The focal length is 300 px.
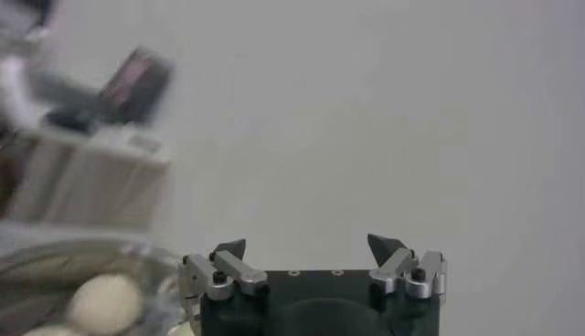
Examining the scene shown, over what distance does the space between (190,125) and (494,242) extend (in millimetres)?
808

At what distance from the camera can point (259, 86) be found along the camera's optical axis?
0.784 m

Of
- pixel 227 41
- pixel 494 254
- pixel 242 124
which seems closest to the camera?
pixel 494 254

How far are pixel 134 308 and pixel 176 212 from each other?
472mm

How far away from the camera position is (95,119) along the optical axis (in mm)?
891

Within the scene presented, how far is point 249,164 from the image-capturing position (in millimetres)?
720

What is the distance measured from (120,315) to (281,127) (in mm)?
474

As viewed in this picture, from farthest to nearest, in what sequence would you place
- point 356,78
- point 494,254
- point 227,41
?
point 227,41 → point 356,78 → point 494,254

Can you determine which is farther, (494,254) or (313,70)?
(313,70)

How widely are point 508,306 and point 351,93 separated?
1.433 ft

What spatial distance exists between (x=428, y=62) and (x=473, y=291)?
1.253ft

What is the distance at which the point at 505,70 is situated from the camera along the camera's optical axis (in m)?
0.454

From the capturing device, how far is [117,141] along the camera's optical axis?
0.821m

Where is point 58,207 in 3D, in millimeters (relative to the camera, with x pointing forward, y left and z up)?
(752, 596, -86)

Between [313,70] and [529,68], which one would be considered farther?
[313,70]

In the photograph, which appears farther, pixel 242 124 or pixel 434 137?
pixel 242 124

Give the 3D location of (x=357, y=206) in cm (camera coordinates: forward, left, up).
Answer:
(53.3, -11.1, -5.9)

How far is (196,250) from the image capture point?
73.9 cm

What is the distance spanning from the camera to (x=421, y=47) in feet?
1.807

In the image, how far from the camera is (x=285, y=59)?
2.487 ft

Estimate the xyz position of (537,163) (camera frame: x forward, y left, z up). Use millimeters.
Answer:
(396, -322, 13)

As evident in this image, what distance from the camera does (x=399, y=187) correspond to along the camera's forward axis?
0.500 metres

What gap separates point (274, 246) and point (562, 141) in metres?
0.488
